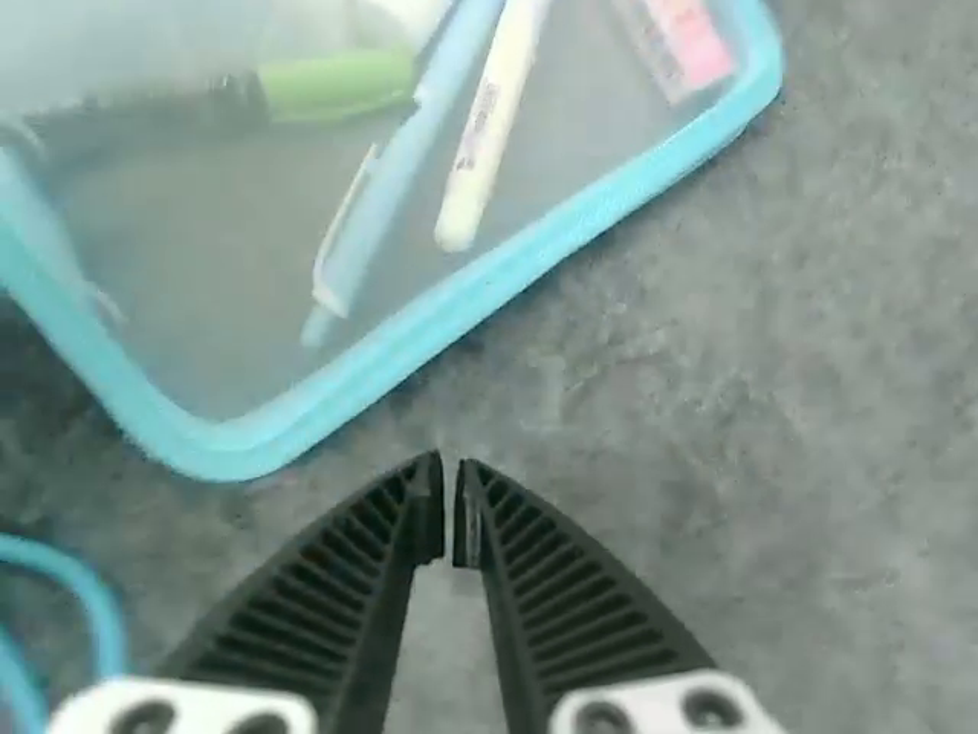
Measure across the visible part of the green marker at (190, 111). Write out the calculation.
Actual size ≈ 10.8 cm
Opposite edges: (14, 144), (414, 71)
Size in the image = √((414 - 14)² + (144 - 71)²) = 407 px
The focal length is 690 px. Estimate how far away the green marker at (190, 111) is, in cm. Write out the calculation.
Depth = focal length · actual size / size in the image = 690 · 10.8 / 407 = 18.3 cm
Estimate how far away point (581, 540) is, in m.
0.108
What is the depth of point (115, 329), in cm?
18.0
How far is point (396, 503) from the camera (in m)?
0.120
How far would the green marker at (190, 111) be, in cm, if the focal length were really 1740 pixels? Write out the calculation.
Depth = focal length · actual size / size in the image = 1740 · 10.8 / 407 = 46.2 cm
